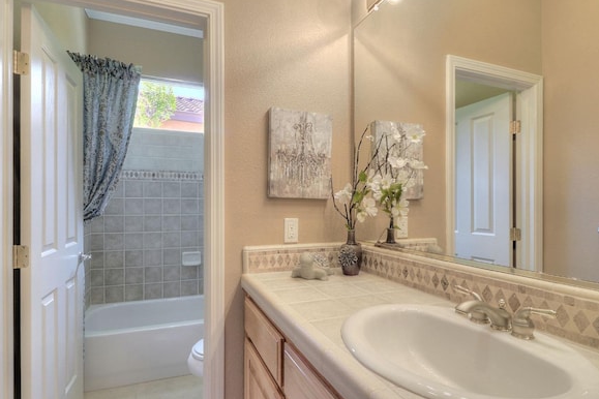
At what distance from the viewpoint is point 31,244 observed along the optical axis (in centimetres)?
120

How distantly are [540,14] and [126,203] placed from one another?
300 cm

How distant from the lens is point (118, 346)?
2.04 meters

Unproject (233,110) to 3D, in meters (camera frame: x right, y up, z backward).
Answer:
(-0.30, 0.41, -1.33)

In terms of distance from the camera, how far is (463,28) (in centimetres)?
105

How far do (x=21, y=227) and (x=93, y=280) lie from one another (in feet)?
5.47

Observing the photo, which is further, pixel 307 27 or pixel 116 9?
pixel 307 27

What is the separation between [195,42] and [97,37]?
761 mm

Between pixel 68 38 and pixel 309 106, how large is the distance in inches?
65.8

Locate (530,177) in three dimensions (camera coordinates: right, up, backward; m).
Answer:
(0.64, 0.06, -0.84)

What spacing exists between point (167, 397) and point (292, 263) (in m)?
1.44

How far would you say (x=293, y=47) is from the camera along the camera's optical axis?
1455mm

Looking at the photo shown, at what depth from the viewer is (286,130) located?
54.8 inches

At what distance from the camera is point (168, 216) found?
287cm

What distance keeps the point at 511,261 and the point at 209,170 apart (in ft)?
3.69

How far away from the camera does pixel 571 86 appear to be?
74 centimetres

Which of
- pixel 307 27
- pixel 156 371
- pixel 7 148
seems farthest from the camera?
pixel 156 371

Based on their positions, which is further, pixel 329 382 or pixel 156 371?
pixel 156 371

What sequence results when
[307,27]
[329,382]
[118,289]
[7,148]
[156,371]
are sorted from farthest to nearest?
[118,289], [156,371], [307,27], [7,148], [329,382]

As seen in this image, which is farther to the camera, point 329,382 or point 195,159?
point 195,159

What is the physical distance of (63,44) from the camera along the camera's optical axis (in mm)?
1759

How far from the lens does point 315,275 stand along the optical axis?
1.24 metres

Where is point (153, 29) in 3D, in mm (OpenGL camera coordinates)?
(-1256, 1462, -2513)
